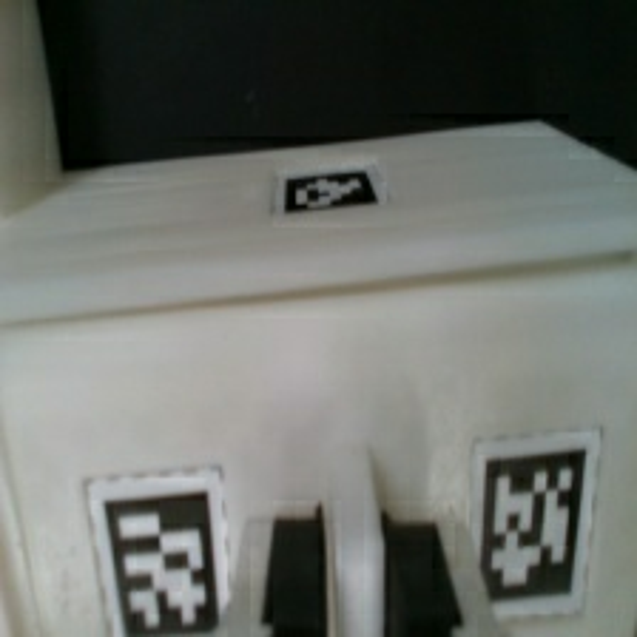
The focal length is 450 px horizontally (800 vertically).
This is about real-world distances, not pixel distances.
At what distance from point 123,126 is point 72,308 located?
0.057m

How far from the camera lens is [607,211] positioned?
8.1 centimetres

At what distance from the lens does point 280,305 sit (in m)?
0.078

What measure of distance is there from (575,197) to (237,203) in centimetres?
6.5

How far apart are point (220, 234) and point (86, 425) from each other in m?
0.031

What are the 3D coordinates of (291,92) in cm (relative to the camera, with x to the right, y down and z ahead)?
(-0.9, -3.5, 12.5)

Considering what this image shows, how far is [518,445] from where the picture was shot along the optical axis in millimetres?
86

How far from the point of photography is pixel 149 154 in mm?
126

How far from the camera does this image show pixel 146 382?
80 millimetres

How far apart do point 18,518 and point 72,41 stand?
72 millimetres

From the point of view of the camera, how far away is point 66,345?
0.256ft

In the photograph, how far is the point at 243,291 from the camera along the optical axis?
0.254 feet

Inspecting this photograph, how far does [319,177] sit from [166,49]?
5.7 centimetres

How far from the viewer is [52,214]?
0.083 meters

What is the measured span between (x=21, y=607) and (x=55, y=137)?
0.070 metres

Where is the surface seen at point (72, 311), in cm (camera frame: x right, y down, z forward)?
(-4.3, 0.0, 7.7)

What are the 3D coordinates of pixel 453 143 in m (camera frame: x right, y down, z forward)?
(0.029, -0.021, 0.099)

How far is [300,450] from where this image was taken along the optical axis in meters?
0.084
